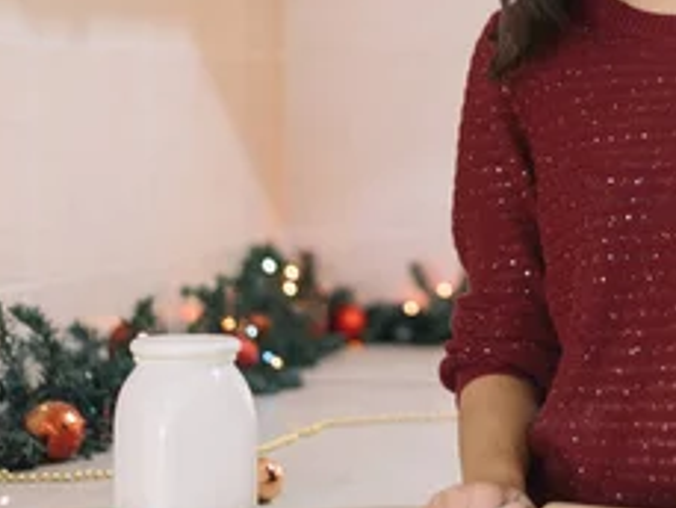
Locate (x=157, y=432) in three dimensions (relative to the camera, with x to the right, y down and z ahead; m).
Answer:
(-0.13, 0.13, 1.75)

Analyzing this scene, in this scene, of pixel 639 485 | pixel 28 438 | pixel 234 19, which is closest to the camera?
pixel 639 485

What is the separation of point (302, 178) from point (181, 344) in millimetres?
1474

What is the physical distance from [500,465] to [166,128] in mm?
1208

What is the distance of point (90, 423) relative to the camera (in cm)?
218

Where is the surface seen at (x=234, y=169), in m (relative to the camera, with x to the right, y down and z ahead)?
(-0.13, -0.11, 3.03)

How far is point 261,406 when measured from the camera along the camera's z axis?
2.51 m

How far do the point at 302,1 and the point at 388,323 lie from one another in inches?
18.7

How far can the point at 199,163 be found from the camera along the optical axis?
290cm

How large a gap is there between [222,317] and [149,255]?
0.37 ft

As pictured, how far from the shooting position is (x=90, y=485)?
6.50ft

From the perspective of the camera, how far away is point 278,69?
3214mm

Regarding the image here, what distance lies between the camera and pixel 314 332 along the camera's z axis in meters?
3.01

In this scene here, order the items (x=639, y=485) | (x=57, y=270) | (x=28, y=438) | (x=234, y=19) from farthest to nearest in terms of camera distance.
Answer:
(x=234, y=19)
(x=57, y=270)
(x=28, y=438)
(x=639, y=485)

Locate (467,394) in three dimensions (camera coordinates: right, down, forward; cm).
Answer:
(9, 10, 171)

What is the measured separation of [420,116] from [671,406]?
1656mm

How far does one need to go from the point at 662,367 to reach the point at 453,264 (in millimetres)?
1612

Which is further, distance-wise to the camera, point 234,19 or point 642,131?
point 234,19

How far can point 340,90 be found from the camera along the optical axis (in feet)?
10.5

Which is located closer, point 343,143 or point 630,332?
point 630,332

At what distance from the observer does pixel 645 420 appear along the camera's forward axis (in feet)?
5.16

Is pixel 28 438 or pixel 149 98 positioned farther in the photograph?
pixel 149 98

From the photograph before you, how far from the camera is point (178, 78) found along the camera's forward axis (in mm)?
2819
